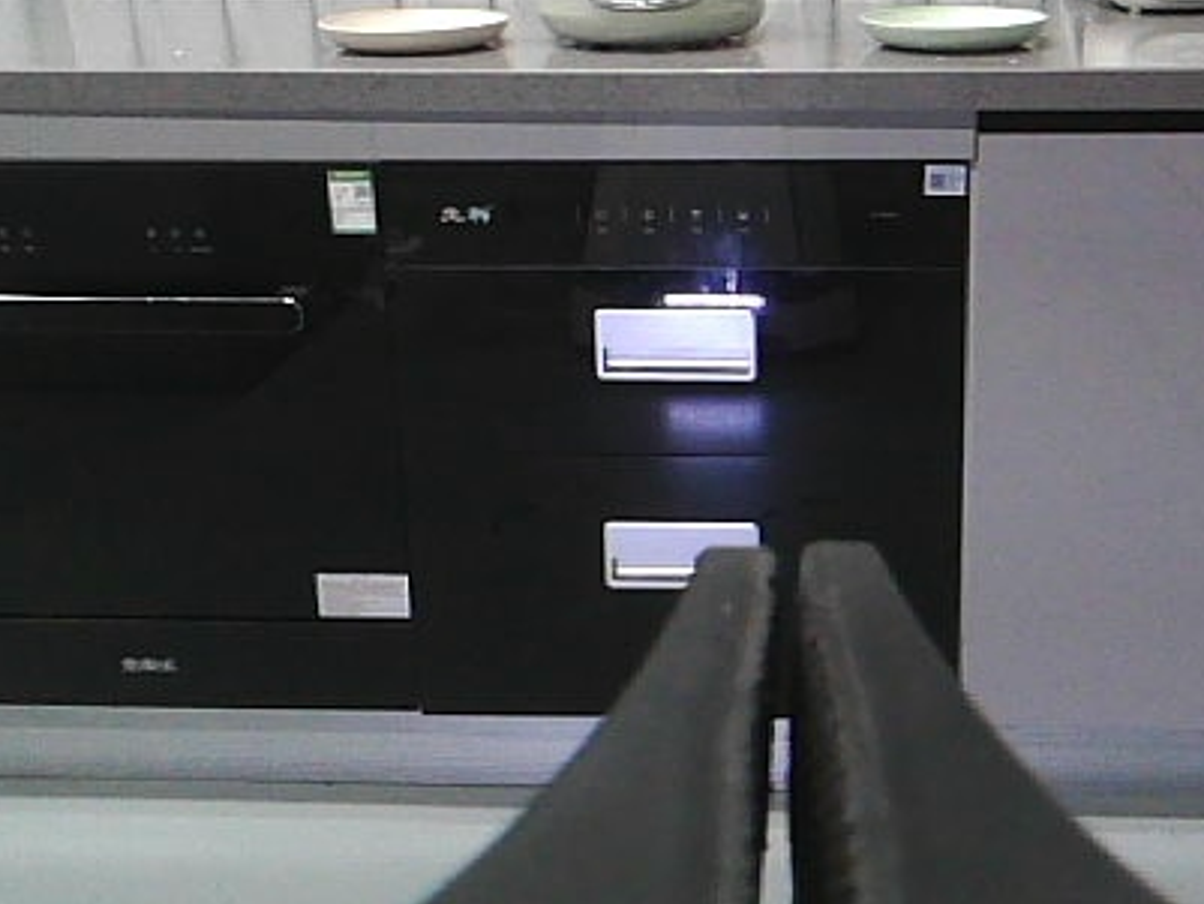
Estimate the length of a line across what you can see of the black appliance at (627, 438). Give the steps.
True size ≈ 57.9 cm
Edge pixels: (403, 438), (959, 438)
Size in pixels = 959 - 403 = 556 px
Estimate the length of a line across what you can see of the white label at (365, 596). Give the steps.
True size ≈ 10.1 cm
Edge pixels: (316, 596), (409, 596)
Size in pixels = 409 - 316 = 93 px
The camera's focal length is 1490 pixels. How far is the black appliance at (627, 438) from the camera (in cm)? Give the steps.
Distance from the camera = focal length × true size / size in pixels = 1490 × 57.9 / 556 = 155.2 cm
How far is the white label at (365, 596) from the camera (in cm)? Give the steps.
Distance from the camera = focal length × true size / size in pixels = 1490 × 10.1 / 93 = 161.8 cm
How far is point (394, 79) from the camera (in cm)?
144.3
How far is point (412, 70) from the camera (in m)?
1.459
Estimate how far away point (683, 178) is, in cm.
147.1
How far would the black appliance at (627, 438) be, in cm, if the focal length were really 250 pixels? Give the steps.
Distance from the camera = focal length × true size / size in pixels = 250 × 57.9 / 556 = 26.0 cm
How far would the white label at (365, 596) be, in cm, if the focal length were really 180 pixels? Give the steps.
Distance from the camera = focal length × true size / size in pixels = 180 × 10.1 / 93 = 19.5 cm
